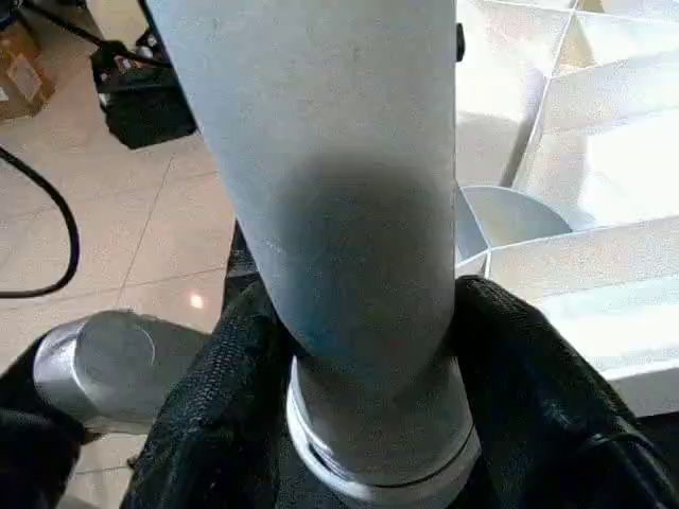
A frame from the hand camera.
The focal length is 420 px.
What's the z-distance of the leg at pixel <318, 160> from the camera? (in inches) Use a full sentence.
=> The leg at pixel <318, 160> has a depth from the camera of 2 inches.
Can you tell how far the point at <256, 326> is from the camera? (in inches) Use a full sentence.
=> From where the picture was taken, the point at <256, 326> is about 3 inches away.
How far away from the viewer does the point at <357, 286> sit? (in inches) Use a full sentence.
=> The distance from the camera to the point at <357, 286> is 3 inches.
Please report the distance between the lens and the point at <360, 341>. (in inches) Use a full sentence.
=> The point at <360, 341> sits 3 inches from the camera.
